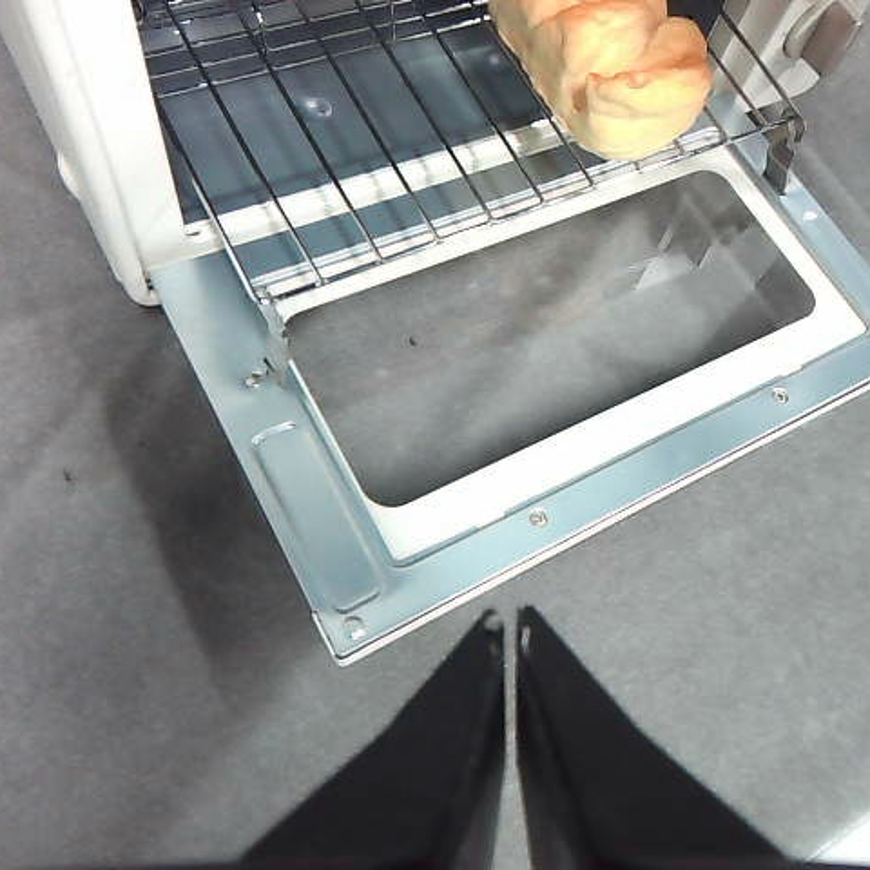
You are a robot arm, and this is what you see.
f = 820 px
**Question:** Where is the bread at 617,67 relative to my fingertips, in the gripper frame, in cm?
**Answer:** 3.8 to the right, 9.2 up, 21.2 forward

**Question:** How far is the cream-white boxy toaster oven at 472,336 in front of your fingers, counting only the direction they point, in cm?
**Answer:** 25.1

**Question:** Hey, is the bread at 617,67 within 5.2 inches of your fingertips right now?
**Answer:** No

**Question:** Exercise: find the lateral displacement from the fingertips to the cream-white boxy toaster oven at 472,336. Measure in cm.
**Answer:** 1.8 to the left

